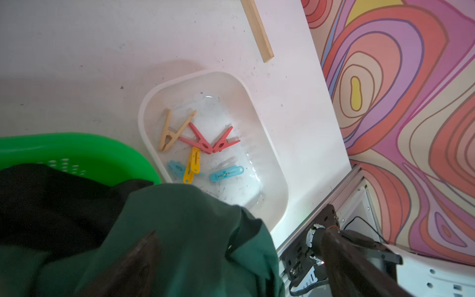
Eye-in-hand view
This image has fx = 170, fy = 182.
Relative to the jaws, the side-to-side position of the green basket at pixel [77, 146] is 12.7 centimetres left.
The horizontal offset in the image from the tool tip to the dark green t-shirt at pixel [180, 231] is 4.0 centimetres left.
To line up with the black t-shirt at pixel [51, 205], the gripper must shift left.
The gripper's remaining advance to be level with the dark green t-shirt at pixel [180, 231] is 1.4 centimetres.
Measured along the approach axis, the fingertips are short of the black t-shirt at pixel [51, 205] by 2.6 centimetres.
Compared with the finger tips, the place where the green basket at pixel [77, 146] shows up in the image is higher.
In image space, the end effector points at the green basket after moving up.
